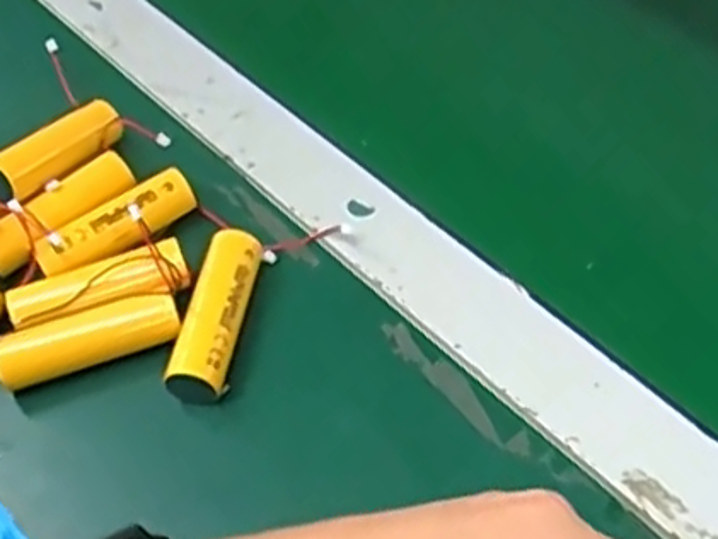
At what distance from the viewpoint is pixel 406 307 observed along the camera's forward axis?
413 mm

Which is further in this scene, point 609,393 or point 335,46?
point 335,46

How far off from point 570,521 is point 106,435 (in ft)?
0.696

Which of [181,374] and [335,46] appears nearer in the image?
[181,374]

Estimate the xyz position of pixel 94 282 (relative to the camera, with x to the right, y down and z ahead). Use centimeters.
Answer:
(-10.6, 0.5, 40.5)

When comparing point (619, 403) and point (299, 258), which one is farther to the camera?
point (299, 258)

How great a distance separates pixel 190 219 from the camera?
17.58 inches

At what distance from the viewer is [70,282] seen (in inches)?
16.04

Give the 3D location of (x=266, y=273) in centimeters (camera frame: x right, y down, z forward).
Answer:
(-3.9, 0.2, 42.6)

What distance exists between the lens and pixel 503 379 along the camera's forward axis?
38.7 centimetres

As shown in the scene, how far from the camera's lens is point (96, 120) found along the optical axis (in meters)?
0.462

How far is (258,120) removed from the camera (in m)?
0.488

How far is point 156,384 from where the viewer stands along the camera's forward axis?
0.405 metres

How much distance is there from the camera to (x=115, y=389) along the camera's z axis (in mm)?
406

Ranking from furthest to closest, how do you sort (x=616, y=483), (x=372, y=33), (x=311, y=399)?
1. (x=372, y=33)
2. (x=311, y=399)
3. (x=616, y=483)

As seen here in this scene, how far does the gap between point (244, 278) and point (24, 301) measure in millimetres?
88

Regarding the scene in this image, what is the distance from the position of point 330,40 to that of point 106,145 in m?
1.025

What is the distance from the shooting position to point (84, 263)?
42.0 centimetres

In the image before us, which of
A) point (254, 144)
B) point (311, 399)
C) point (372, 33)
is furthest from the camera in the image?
point (372, 33)

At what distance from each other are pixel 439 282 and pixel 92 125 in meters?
0.175

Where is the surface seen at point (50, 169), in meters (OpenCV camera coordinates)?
(-0.136, -0.044, 0.445)

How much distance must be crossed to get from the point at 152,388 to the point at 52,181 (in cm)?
10.5

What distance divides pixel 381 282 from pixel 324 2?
1081mm
